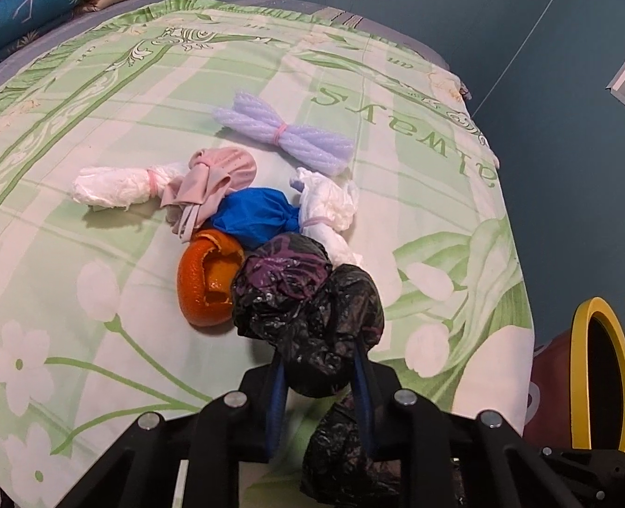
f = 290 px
From this vantage point, how far off is pixel (x=502, y=479)? Don't use digits.

Thirty-eight millimetres

Compared with pixel (x=223, y=363), is pixel (x=194, y=95) closer to the camera?

No

pixel (x=375, y=262) further than 300 millimetres from cam

No

which of pixel (x=399, y=89) and pixel (x=531, y=229) does the camera see from farther away

Pixel (x=531, y=229)

Give the depth of pixel (x=504, y=212) relative to the camera. Don't use digits.

Three hundred eighty-five millimetres

